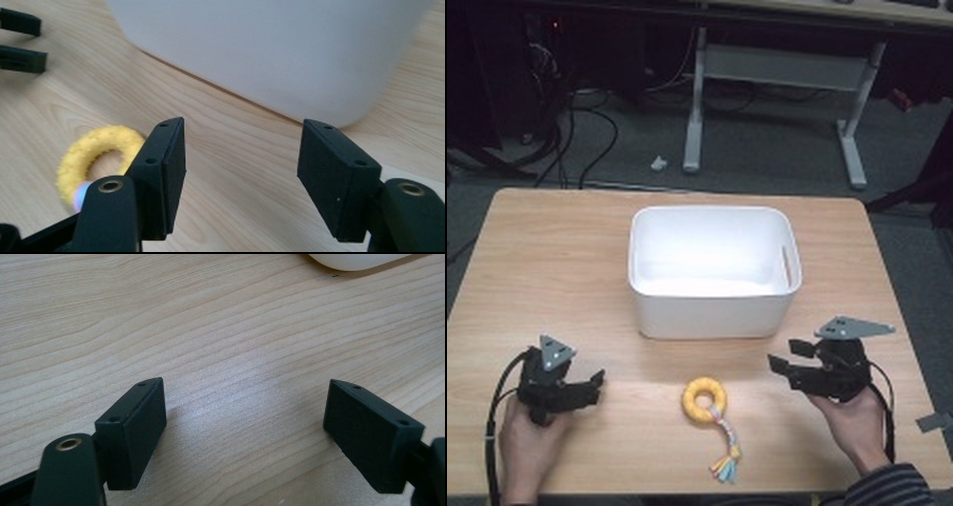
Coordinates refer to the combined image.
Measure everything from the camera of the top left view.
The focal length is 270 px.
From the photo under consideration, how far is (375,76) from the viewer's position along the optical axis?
0.476 ft

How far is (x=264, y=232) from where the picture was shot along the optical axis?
0.557 feet

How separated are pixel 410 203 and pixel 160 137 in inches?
2.79

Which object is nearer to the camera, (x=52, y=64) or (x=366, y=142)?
(x=366, y=142)

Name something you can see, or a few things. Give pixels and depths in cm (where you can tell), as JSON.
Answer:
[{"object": "white bin", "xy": [268, 37], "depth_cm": 15.0}, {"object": "yellow ring toy", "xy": [97, 160]}]

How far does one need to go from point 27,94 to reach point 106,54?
9.0 centimetres

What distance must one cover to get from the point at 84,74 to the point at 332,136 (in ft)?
0.873

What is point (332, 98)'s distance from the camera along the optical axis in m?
0.161

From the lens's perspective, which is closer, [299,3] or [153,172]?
[153,172]

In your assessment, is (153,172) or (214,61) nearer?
(153,172)

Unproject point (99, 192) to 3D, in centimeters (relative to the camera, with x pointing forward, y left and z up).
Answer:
(6.6, 3.0, -1.6)

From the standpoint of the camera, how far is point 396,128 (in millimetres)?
194

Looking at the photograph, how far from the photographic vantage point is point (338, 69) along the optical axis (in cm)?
14.2

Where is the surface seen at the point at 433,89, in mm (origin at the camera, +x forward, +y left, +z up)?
(207, -160, 28)

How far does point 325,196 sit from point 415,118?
0.516 ft

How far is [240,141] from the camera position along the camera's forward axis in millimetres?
208

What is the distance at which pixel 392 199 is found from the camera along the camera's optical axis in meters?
0.065

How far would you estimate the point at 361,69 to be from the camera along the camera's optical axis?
5.49 inches
